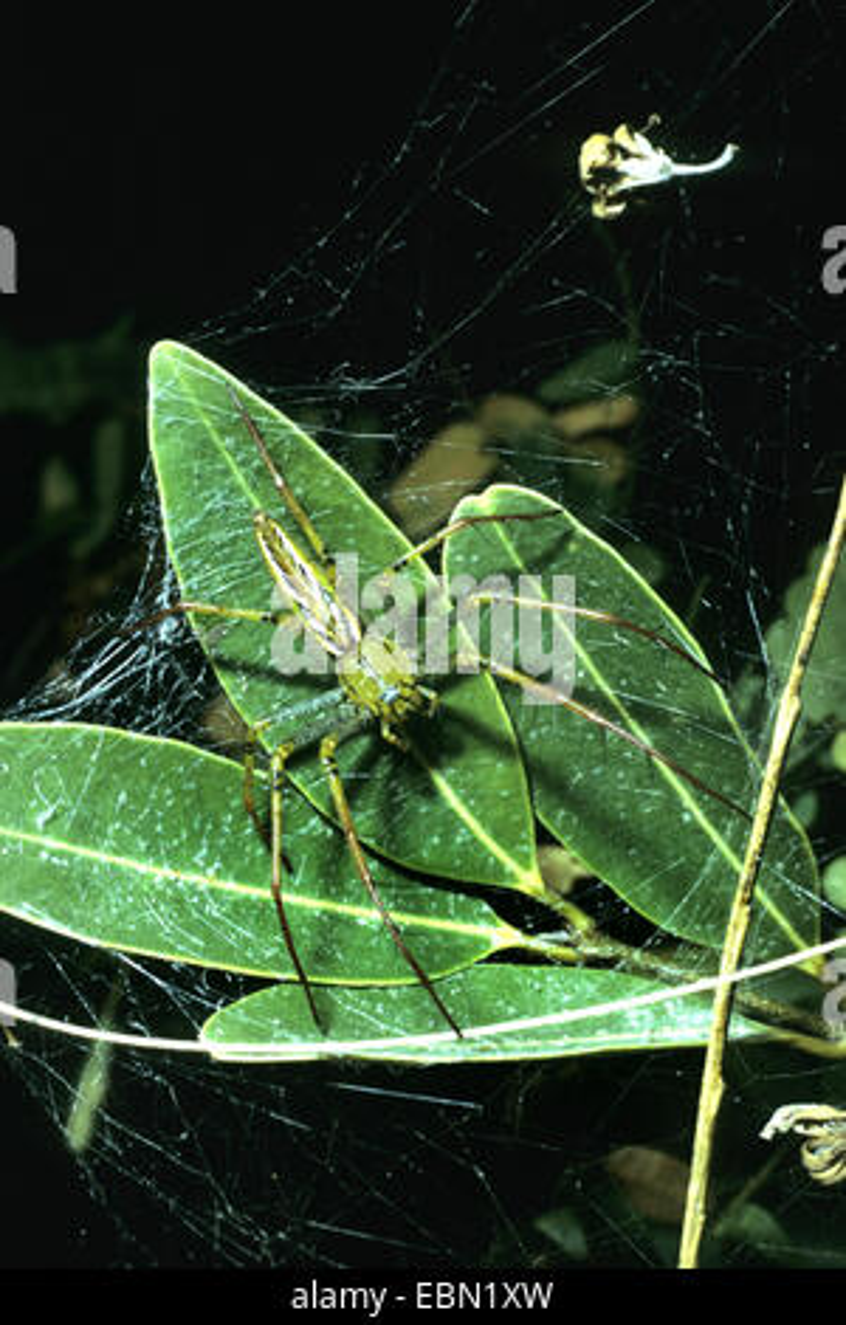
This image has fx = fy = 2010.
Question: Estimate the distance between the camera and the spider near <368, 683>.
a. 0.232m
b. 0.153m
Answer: b.

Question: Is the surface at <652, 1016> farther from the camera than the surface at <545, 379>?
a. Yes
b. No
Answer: b.

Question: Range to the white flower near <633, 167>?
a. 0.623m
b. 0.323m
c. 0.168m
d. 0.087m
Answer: c.

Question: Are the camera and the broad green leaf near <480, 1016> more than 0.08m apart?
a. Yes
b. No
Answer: a.

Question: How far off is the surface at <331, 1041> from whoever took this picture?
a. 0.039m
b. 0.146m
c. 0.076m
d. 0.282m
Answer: b.

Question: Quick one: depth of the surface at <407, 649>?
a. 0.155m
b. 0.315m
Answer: a.

